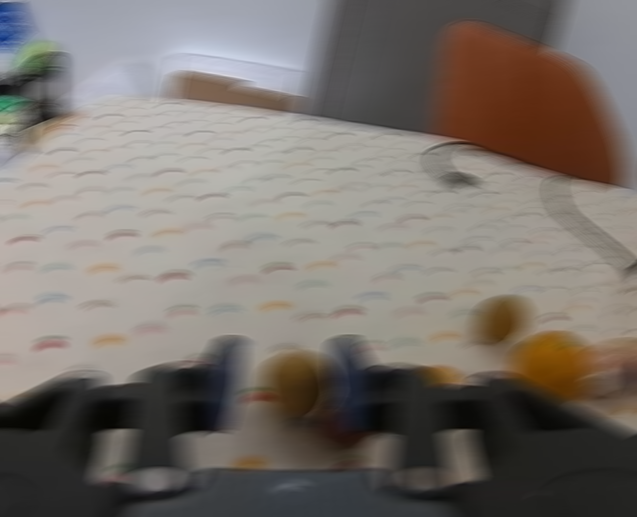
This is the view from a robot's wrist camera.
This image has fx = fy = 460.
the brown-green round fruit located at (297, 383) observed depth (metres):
0.157
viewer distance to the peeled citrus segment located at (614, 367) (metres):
0.207
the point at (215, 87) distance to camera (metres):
1.516
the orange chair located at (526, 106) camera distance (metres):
0.673
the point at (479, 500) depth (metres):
0.056
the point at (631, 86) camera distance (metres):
1.096
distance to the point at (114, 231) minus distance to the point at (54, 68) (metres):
-1.191
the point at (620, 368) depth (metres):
0.206
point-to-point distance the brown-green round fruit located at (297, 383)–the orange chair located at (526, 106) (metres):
0.692
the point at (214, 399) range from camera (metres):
0.099
